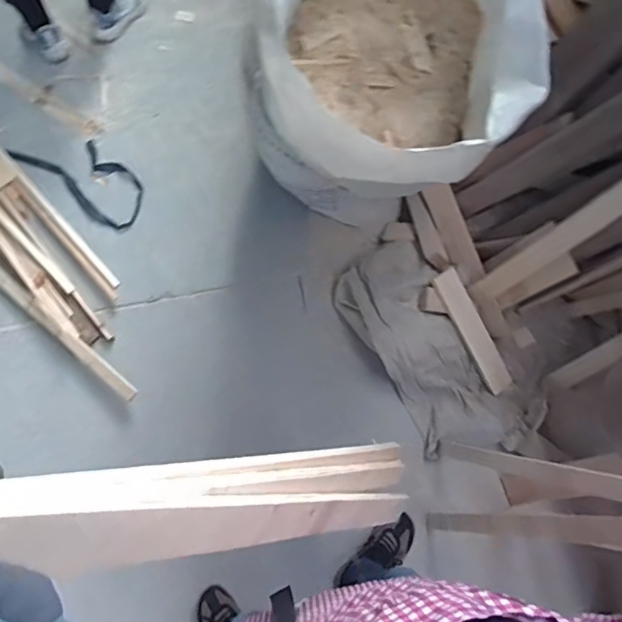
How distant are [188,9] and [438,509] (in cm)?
166.1

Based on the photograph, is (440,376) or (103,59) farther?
(103,59)

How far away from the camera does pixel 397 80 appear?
0.944 metres

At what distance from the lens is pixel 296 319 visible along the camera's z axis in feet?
4.696

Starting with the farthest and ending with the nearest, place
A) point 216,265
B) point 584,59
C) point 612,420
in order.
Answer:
point 216,265, point 612,420, point 584,59

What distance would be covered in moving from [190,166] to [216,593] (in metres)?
1.130

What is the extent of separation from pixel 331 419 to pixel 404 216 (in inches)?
22.78

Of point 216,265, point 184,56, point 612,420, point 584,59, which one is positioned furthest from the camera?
point 184,56

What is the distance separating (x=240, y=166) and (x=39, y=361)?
2.473 feet

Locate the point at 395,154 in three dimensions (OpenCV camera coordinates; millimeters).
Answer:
(121, -223, 757)

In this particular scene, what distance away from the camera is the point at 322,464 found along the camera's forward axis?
678 millimetres

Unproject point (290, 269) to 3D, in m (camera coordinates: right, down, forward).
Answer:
(-0.055, -0.113, 1.442)

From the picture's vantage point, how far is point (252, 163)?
1.511 m

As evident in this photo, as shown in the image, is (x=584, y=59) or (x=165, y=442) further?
(x=165, y=442)

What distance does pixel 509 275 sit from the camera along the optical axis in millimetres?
1349

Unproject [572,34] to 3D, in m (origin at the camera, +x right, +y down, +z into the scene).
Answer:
(0.570, -0.604, 1.156)

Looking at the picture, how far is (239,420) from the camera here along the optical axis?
139.3 cm

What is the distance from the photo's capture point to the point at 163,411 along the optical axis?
136.4 centimetres

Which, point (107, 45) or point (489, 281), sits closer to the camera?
point (489, 281)

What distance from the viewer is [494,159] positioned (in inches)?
51.54

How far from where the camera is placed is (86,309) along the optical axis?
4.610 ft

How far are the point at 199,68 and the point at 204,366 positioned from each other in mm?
923

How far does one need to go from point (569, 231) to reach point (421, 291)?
36.5 cm
